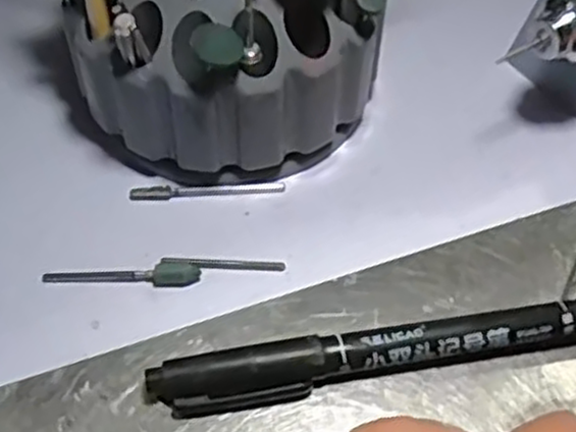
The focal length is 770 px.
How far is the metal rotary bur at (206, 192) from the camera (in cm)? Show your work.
Edges: (129, 194), (285, 186)
Real span ~ 5.1 cm
Apparent span = sqrt((285 - 129)**2 + (194 - 186)**2) = 156 px
Depth = focal length * real span / apparent span = 770 * 5.1 / 156 = 25.2 cm
